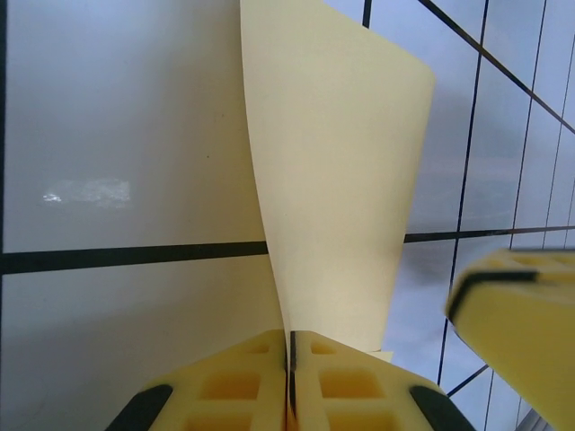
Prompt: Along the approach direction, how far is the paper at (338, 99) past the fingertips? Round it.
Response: 5cm

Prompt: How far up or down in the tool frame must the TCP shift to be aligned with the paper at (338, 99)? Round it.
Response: 6cm up

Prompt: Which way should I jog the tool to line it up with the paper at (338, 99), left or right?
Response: right

